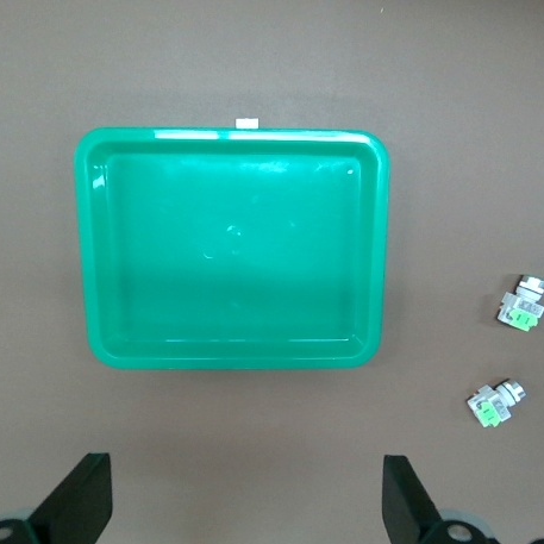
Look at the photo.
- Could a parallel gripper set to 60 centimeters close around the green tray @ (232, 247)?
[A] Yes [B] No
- A
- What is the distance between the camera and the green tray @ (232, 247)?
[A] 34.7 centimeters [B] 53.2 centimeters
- B
